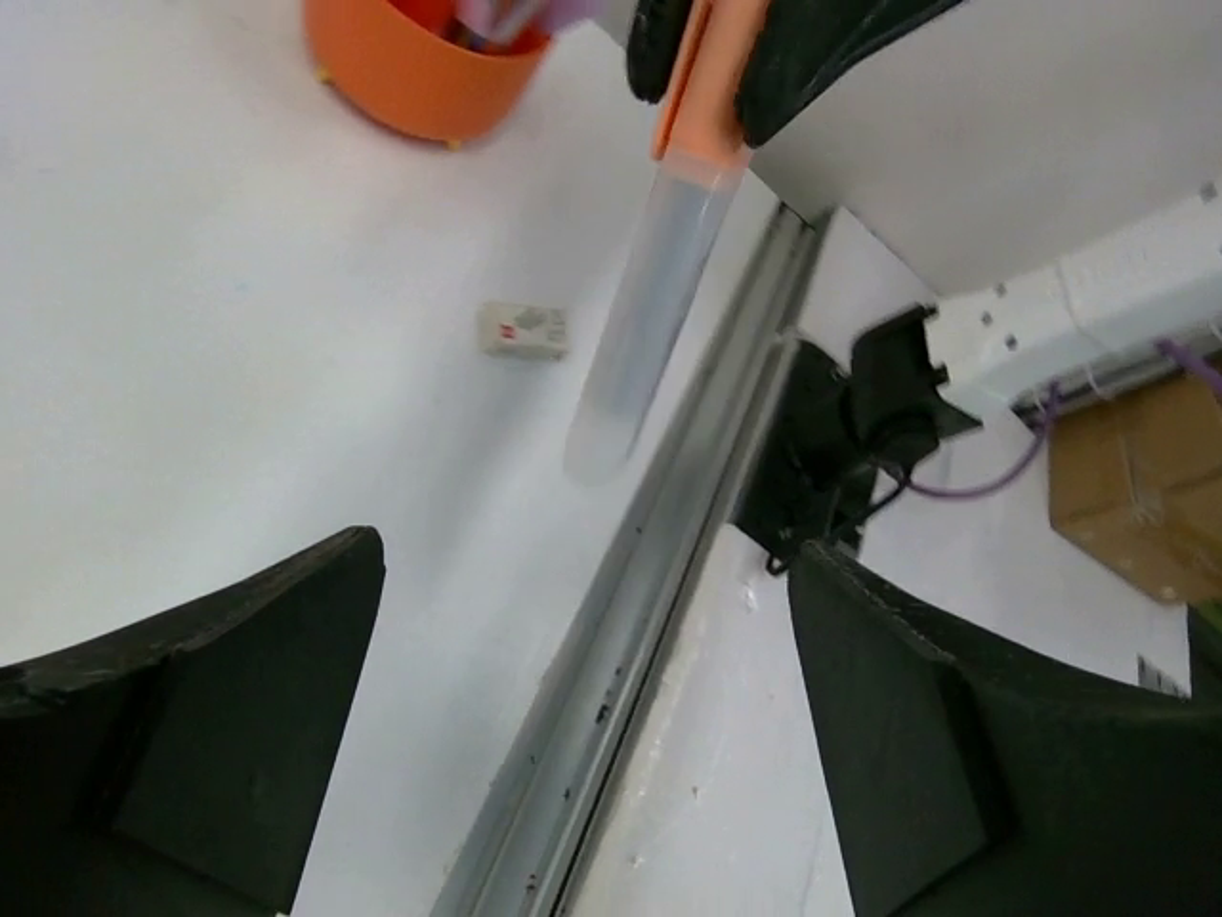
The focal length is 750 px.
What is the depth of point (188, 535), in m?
0.346
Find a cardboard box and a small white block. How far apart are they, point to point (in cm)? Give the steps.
Cardboard box: pixel (1135, 463), depth: about 69.2 cm
Small white block: pixel (531, 333), depth: about 47.2 cm
Gap across the image: about 54.5 cm
Depth gap = 69.2 - 47.2 = 22.0 cm
Distance = sqrt(gap across the image^2 + depth gap^2) = sqrt(54.5^2 + 22.0^2) = 58.8 cm
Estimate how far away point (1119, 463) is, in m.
0.707
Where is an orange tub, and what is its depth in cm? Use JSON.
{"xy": [384, 52], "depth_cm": 42.1}
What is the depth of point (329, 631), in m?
0.124
